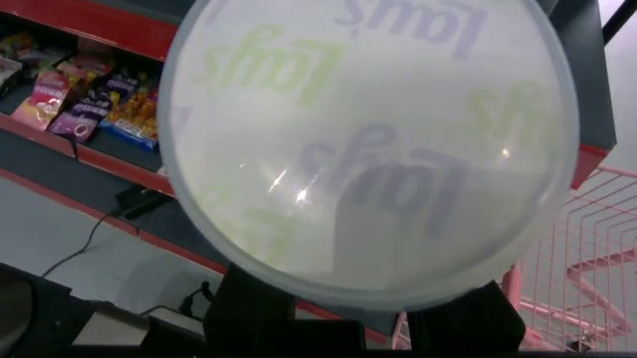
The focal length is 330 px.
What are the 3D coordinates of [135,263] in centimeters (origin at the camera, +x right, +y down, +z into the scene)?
(-63.0, 29.5, 113.5)

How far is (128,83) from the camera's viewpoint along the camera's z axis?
33.64 inches

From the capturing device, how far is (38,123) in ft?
2.609

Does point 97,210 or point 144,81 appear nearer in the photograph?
point 144,81

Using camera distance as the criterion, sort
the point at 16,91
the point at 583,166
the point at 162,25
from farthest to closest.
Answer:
the point at 16,91 > the point at 162,25 > the point at 583,166

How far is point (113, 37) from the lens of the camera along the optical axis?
36.1cm

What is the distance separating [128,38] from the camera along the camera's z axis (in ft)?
1.165

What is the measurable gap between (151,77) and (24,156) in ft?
2.522

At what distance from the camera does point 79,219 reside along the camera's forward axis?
119.3 centimetres

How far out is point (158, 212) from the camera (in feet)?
3.657

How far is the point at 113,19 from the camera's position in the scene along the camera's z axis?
35.1 centimetres

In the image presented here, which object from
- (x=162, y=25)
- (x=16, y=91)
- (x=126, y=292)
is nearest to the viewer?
(x=162, y=25)

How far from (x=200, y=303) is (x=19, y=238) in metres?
0.719

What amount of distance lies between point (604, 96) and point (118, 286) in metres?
1.304

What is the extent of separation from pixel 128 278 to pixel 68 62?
699mm

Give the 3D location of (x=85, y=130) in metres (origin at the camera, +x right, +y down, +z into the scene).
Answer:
(-0.552, -0.114, 0.775)

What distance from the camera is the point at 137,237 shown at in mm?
1111

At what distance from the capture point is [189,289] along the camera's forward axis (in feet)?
3.576

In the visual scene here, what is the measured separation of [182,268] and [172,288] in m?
0.072

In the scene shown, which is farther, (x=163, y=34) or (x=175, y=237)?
(x=175, y=237)

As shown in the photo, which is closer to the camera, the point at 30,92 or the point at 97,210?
the point at 30,92

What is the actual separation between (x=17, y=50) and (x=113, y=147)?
51.6 cm

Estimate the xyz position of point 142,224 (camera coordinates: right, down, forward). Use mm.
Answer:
(-584, 153, 1094)
